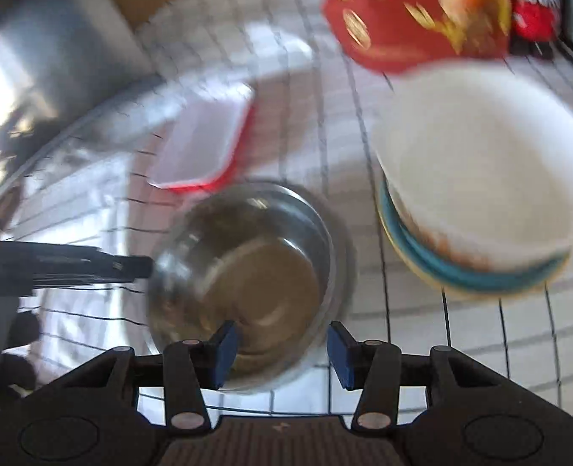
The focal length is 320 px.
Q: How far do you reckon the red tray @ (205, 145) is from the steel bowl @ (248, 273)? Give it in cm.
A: My estimate is 22.8 cm.
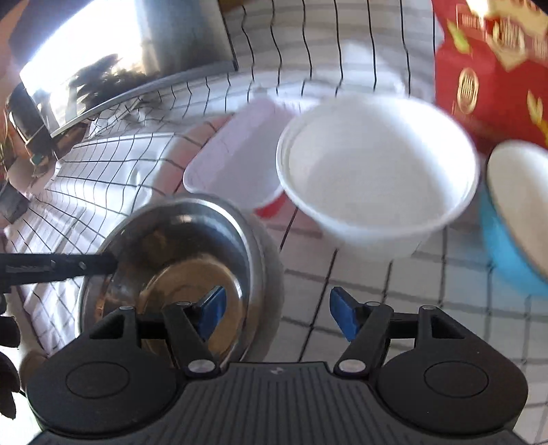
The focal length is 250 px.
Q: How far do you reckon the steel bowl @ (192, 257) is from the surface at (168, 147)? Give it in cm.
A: My estimate is 19.1 cm.
